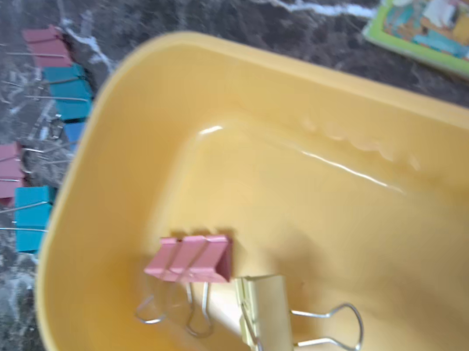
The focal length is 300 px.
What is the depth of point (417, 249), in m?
0.148
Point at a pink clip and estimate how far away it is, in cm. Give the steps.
Location: (48, 49)
Opposite edges: (31, 54), (63, 41)
Size in the image = sqrt((63 - 31)^2 + (54 - 41)^2) = 35 px
Actual size: about 2.8 cm
Distance from the camera = focal length * actual size / size in the image = 300 * 2.8 / 35 = 24.0 cm
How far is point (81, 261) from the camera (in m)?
0.166
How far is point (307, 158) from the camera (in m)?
0.173
